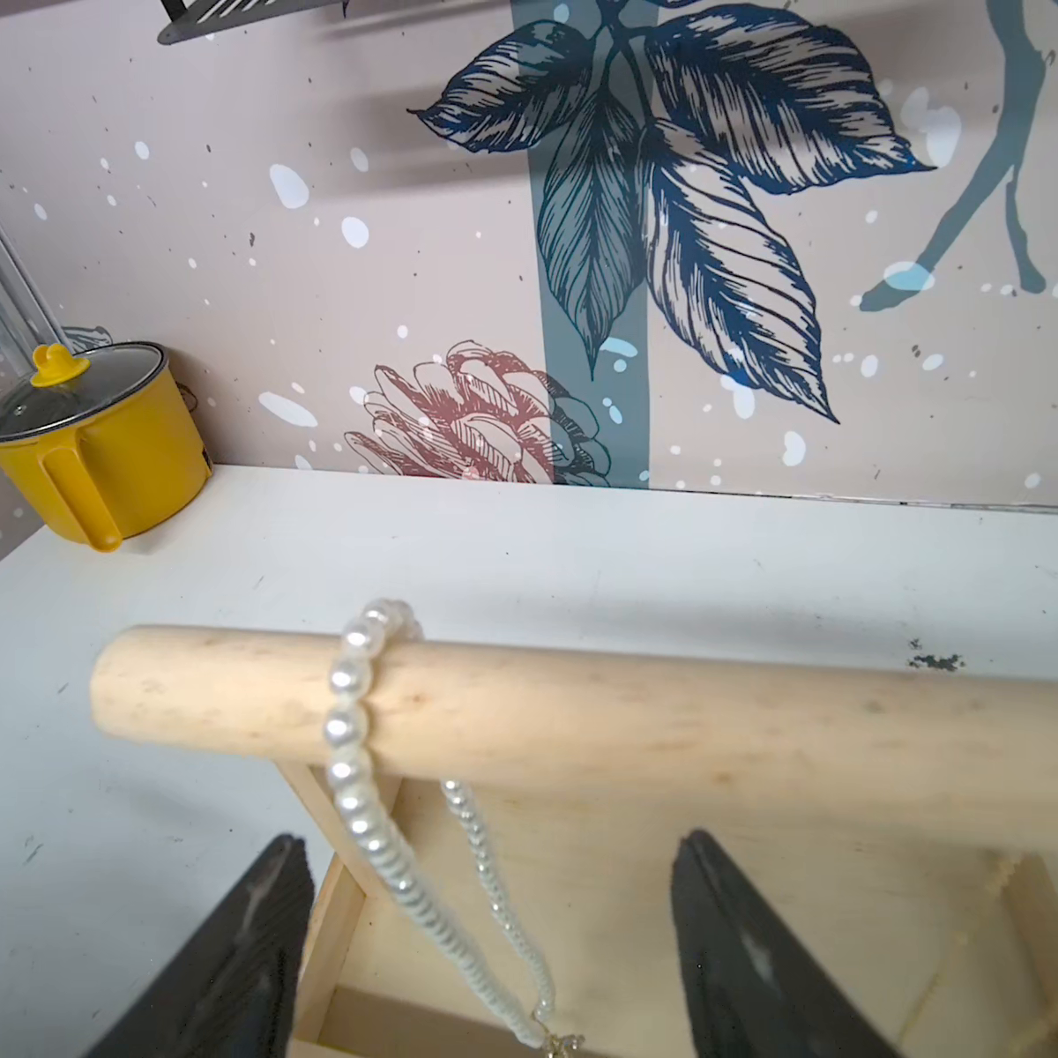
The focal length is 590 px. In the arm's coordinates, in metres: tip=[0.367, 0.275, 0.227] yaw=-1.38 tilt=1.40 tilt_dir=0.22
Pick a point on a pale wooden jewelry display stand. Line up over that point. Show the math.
Pale wooden jewelry display stand: pixel (862, 784)
Where the gripper would land: (494, 861)
Offset right in the picture: about 0.046 m
Offset up in the picture: about -0.009 m, after correcting for the viewing angle (in raw pixels, the point is above the landing spot)
Picture right, in the arm's axes = (cos(yaw), sin(yaw)) = (cos(-1.38), sin(-1.38)) = (0.190, -0.982)
Picture up, in the arm's axes = (-sin(yaw), cos(yaw)) = (0.982, 0.190)
Move = offset right * picture right + offset up * picture up = 0.046 * (0.190, -0.982) + (-0.009) * (0.982, 0.190) = (0.000, -0.047) m
Goal = tip + move = (0.367, 0.275) + (0.000, -0.047) = (0.367, 0.228) m
Distance to move = sqrt(0.000^2 + (-0.047)^2) = 0.047 m
Already lined up (within 0.02 m)? 0.047 >= 0.02, so no
